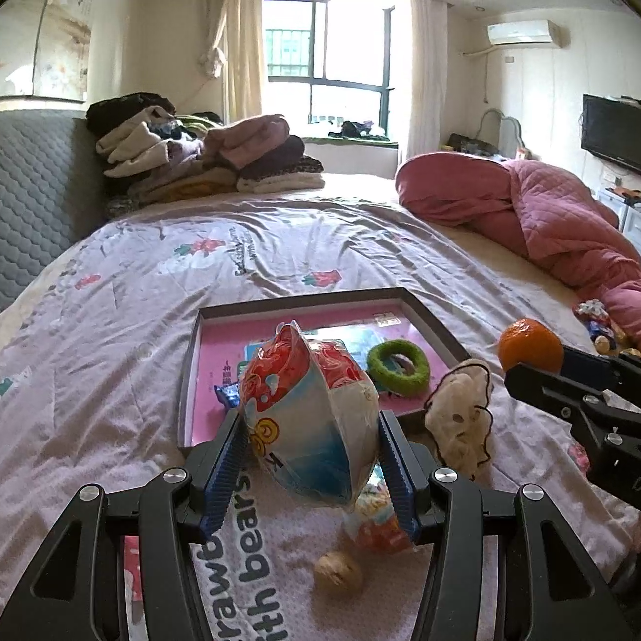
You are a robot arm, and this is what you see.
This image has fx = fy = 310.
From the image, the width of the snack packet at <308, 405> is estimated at 5.4 centimeters.
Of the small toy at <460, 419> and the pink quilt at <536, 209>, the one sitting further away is the pink quilt.
